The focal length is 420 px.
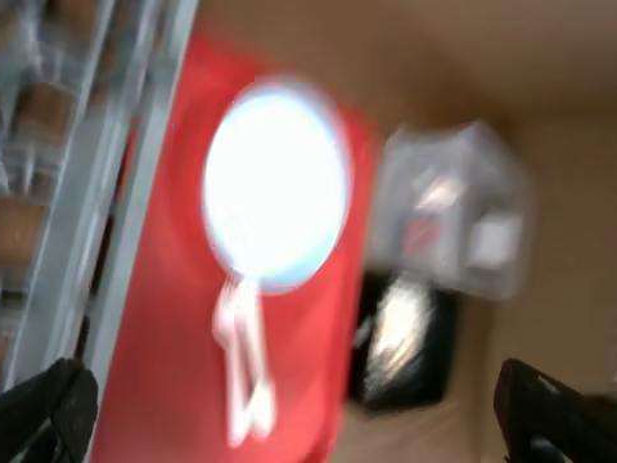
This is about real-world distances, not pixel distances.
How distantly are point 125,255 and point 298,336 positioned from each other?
0.925 feet

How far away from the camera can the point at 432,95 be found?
63.3 cm

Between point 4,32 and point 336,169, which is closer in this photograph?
point 4,32

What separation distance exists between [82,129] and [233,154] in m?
0.133

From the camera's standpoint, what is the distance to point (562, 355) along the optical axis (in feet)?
2.802

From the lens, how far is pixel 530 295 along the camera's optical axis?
0.912m

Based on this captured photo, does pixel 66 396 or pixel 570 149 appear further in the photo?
pixel 570 149

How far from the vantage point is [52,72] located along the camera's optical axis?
23.8 centimetres

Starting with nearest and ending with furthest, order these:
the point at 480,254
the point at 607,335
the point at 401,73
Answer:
the point at 401,73
the point at 480,254
the point at 607,335

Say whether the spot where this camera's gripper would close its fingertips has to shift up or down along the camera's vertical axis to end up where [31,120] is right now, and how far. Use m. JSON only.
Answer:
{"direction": "up", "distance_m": 0.098}

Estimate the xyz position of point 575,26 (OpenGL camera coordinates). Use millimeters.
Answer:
(362, 278, -571)

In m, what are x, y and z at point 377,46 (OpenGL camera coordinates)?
(0.084, 0.227, -0.513)

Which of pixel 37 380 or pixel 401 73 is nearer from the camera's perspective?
pixel 37 380

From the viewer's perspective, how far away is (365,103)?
505 mm

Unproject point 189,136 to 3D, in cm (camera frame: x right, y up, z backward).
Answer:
(-9.3, 7.4, -32.4)

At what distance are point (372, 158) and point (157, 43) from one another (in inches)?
12.88

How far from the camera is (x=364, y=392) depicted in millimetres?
528

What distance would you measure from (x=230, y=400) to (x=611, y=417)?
1.145 feet

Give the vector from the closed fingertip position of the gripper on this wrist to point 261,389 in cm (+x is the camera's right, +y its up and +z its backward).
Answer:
(-4.1, -11.6, -30.0)

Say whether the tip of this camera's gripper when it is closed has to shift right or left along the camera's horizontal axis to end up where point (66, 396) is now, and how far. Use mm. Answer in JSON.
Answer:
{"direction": "left", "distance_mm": 45}

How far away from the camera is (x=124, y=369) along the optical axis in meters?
0.300

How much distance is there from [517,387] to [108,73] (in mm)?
267

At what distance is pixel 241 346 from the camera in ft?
1.252

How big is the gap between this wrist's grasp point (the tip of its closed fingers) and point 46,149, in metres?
0.223

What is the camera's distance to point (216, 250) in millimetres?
352

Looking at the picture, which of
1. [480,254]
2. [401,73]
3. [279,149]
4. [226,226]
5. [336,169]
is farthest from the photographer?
[480,254]

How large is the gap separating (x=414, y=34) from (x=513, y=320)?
662mm
